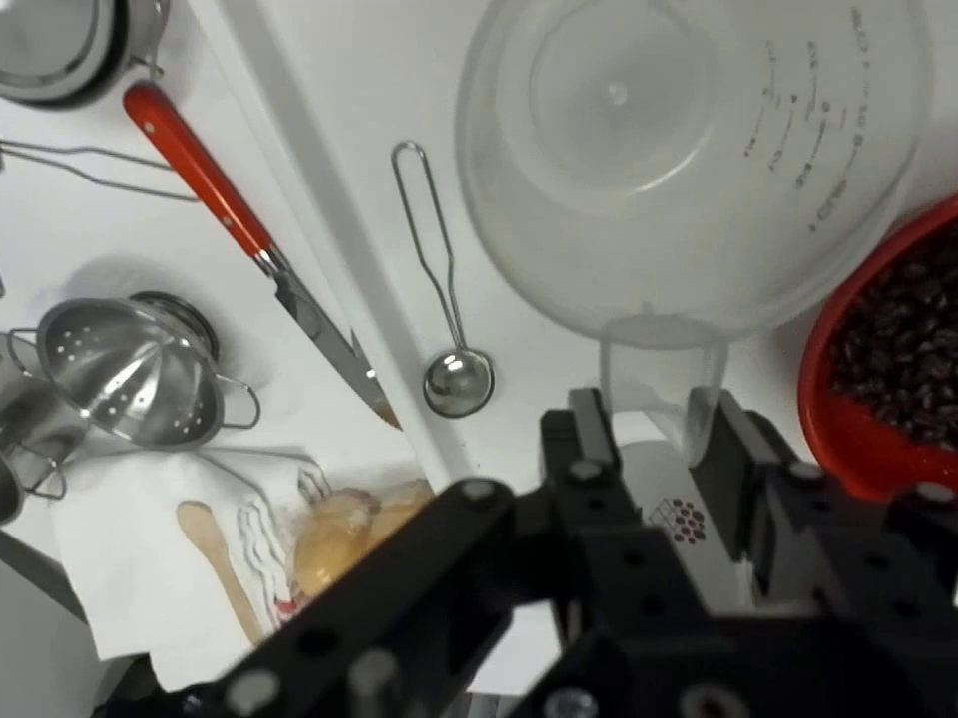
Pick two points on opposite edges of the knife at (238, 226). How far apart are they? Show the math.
Physical span ≈ 20.4 cm
Edge pixels: (132, 86), (389, 423)
Span in pixels = √((389 − 132)² + (423 − 86)²) = 424 px
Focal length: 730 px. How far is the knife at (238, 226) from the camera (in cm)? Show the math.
Distance = focal length × physical span ÷ span in pixels = 730 × 20.4 ÷ 424 = 35.1 cm
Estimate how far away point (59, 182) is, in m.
0.362
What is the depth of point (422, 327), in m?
0.367
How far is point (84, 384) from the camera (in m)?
0.385
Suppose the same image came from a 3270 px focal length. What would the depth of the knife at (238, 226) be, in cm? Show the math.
Distance = focal length × physical span ÷ span in pixels = 3270 × 20.4 ÷ 424 = 157.3 cm
